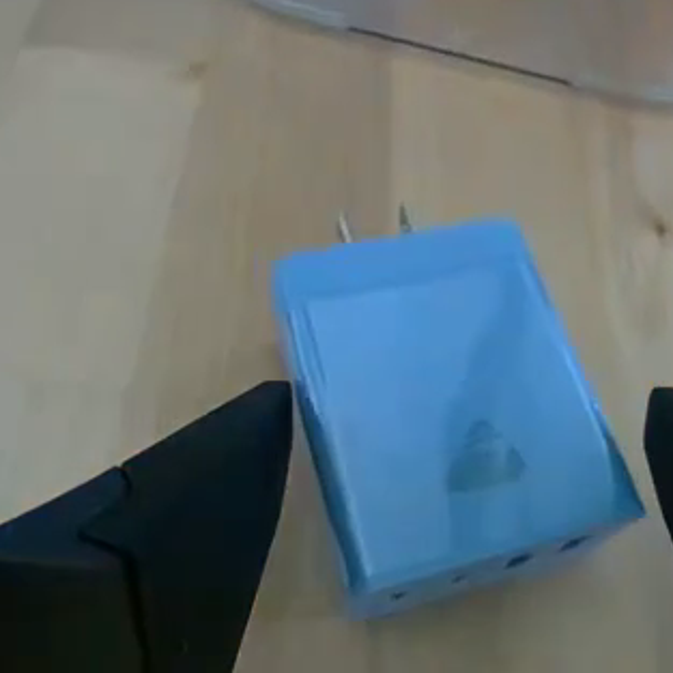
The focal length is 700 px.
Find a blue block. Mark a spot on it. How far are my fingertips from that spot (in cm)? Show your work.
Where the fingertips would meet: at (466, 414), depth ≈ 11.0 cm
Blue block: at (469, 465), depth ≈ 10.0 cm
Ahead = object depth - fingertip depth = 10.0 - 11.0 = -1.0 cm
Right of the fingertips ≈ 0.0 cm
Down from the fingertips ≈ 0.6 cm
Straight-line distance = sqrt(ahead^2 + right^2 + down^2) = sqrt((-1.0)^2 + 0.0^2 + 0.6^2) = 1.2 cm
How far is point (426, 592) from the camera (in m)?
0.102
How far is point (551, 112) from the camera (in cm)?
18.5
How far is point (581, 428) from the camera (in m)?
0.105
